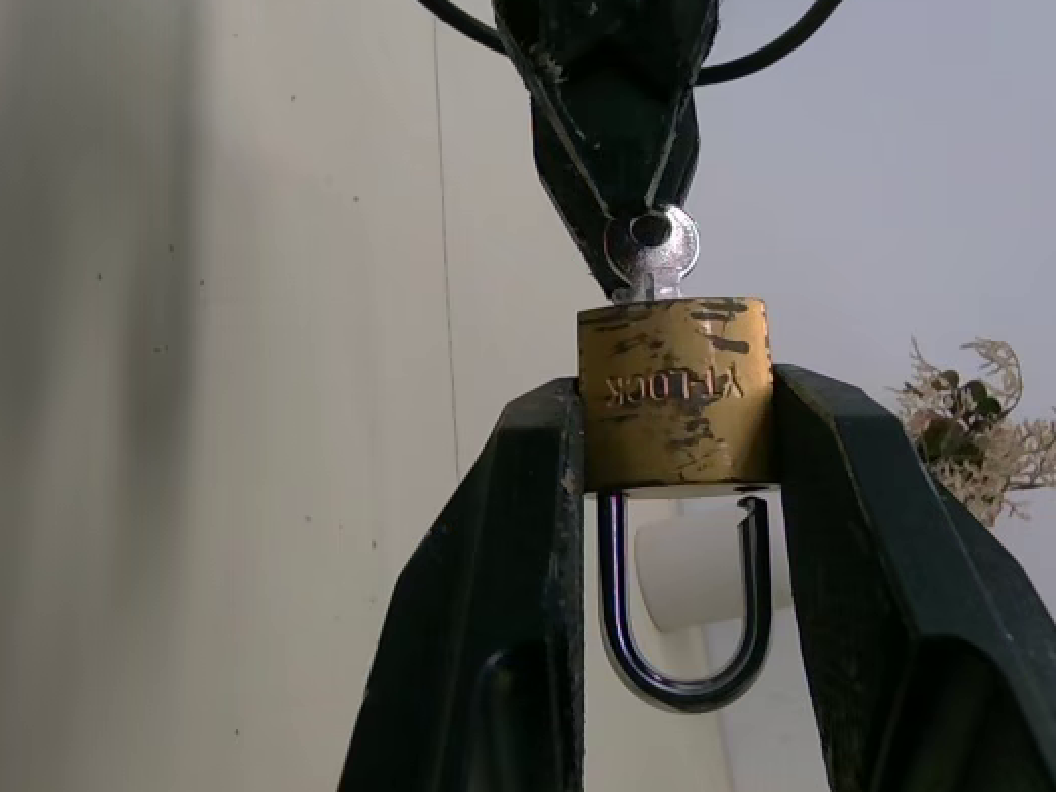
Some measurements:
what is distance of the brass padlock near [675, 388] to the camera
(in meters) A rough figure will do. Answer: 0.09 meters
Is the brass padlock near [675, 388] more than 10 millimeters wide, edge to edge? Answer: yep
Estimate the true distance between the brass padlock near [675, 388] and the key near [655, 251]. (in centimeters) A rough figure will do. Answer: 2 centimeters
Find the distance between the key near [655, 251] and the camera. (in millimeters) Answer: 107 millimeters
